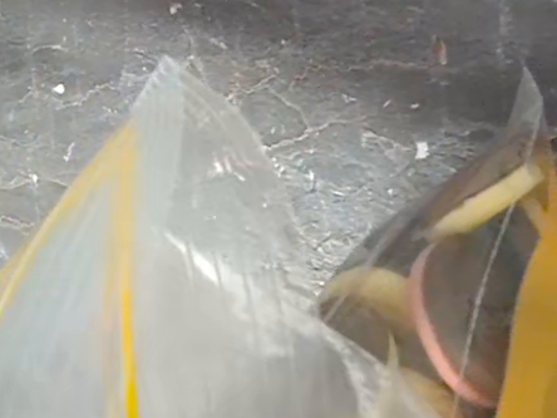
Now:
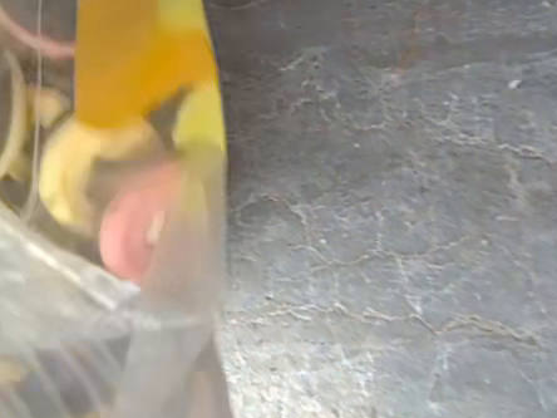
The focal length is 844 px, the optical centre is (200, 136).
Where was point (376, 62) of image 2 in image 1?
out of view
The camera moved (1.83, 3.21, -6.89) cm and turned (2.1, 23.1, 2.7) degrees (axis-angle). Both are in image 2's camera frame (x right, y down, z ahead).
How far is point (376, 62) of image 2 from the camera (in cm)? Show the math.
Match in image 1: out of view, so can't triangulate
Depth by eye ≈ 27.3 cm
